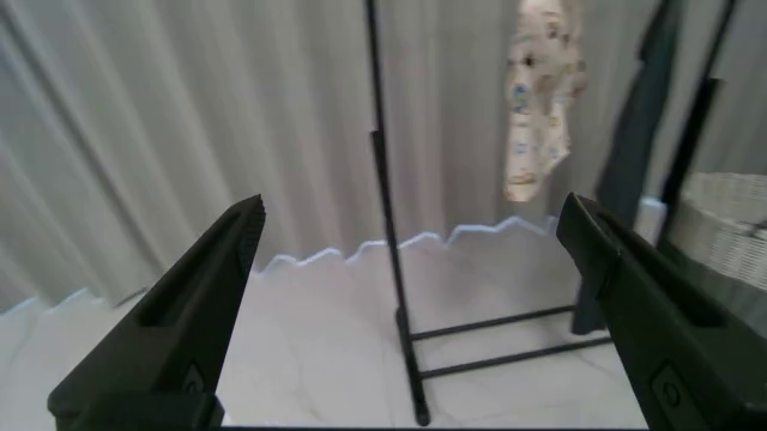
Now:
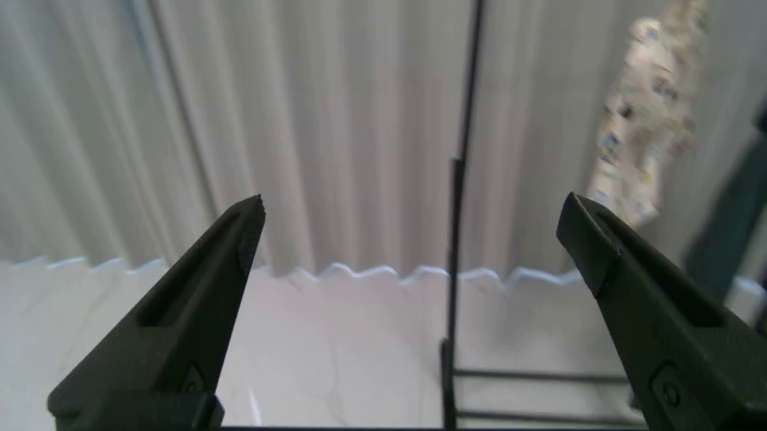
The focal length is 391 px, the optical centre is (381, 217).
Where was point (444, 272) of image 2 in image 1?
[385, 243]
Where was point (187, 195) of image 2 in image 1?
[98, 215]
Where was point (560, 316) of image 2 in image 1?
[500, 263]
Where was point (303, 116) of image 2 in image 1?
[211, 110]
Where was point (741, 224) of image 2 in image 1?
[636, 151]
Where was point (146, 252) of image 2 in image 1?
[64, 285]
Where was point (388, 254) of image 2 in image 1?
[329, 236]
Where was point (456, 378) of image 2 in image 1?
[415, 343]
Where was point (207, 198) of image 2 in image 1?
[121, 213]
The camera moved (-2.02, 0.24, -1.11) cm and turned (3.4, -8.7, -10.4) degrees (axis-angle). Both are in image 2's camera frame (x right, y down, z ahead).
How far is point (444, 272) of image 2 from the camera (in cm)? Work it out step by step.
Same point in image 1: (385, 243)
Lens distortion: small
Corrected for the turn = (385, 243) rotated by (-3.4, 8.7, 10.4) degrees = (438, 273)
Disparity in x = 438 - 444 = -6 px, too small to triangulate
Estimated depth ≈ 164.4 cm
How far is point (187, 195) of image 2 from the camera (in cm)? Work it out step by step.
Same point in image 1: (98, 215)
Lens distortion: small
Corrected for the turn = (98, 215) rotated by (-3.4, 8.7, 10.4) degrees = (183, 196)
Disparity in x = 183 - 187 = -4 px, too small to triangulate
Estimated depth ≈ 154.3 cm
